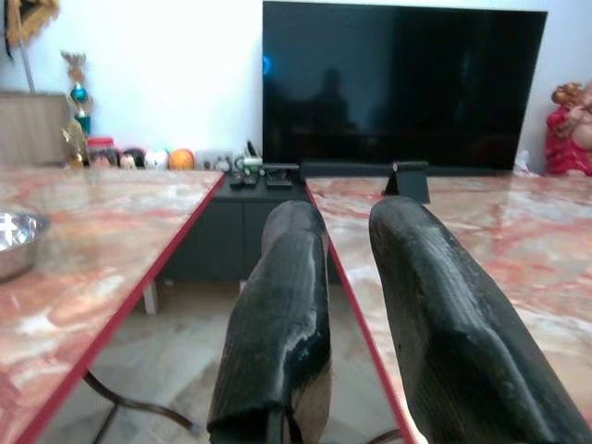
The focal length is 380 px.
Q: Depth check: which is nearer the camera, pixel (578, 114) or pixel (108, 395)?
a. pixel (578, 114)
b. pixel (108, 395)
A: b
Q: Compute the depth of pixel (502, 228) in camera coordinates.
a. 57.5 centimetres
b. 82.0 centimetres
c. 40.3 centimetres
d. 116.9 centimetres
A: a
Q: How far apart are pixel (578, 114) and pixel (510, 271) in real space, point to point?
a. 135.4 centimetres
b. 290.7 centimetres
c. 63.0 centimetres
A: a
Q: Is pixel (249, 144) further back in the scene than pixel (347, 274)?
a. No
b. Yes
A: b
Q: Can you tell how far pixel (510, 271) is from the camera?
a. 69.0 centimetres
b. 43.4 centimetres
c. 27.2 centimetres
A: b
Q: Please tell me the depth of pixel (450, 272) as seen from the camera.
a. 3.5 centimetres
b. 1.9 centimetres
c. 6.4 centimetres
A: c
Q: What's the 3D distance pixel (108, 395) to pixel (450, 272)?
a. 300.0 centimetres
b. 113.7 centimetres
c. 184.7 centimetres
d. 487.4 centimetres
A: b
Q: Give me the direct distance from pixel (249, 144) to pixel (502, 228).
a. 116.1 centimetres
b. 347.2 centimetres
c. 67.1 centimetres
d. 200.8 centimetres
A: a
